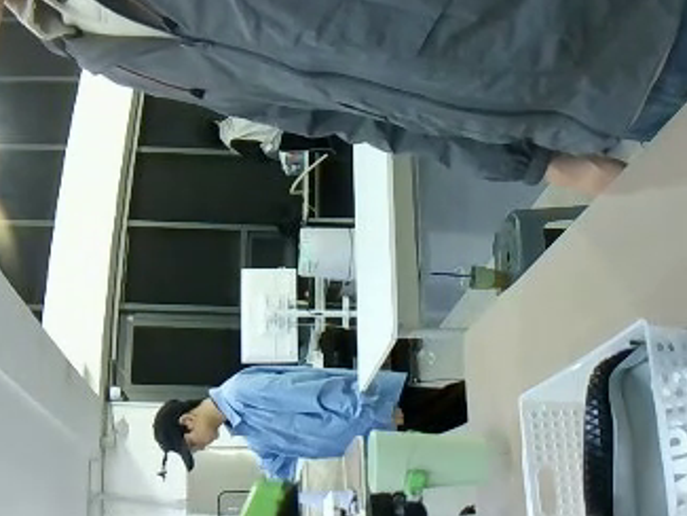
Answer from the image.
Operator: is the camera less than 4 m away from point (45, 299)
Answer in JSON.
Robot: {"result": false}
Operator: How far away does point (685, 157) sit from the point where this was shot? Report lengths in metres. Answer in JSON.
Robot: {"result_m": 0.60}
Operator: Point (28, 514) — depth? Report lengths in metres. Answer in JSON.
Robot: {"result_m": 3.80}
Operator: what depth is point (62, 292) at
Report lengths in metres. Answer in JSON.
Robot: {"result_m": 5.18}
